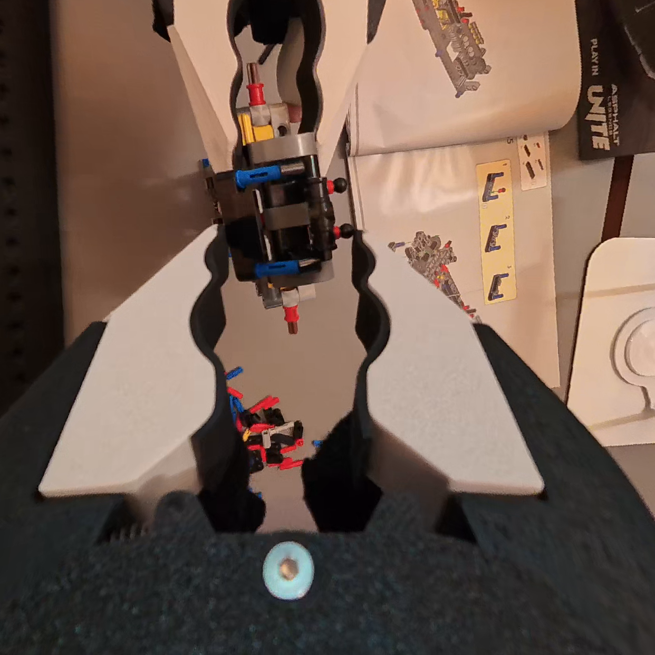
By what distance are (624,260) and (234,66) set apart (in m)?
0.45

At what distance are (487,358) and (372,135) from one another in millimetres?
302

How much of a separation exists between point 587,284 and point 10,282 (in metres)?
0.52

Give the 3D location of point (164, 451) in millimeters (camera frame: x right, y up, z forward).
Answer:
(-26, -19, 68)

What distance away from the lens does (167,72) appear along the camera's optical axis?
0.993 ft

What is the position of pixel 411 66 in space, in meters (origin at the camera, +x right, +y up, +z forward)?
(0.070, 0.218, 0.335)

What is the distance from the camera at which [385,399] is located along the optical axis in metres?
0.08

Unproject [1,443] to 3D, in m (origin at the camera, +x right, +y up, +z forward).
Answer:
(-0.052, -0.018, 0.067)

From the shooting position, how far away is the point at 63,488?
6.3 centimetres

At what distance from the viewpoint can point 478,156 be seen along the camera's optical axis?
376mm

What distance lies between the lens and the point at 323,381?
0.41 m

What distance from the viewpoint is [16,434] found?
6.9 cm

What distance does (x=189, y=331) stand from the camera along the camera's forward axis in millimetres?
89

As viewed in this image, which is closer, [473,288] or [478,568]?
[478,568]

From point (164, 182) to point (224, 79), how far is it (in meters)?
0.21

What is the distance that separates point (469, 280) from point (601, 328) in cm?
16.0

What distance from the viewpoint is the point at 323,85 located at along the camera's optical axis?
5.99 inches

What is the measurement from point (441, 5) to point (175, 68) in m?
0.22

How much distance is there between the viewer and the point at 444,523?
71 millimetres
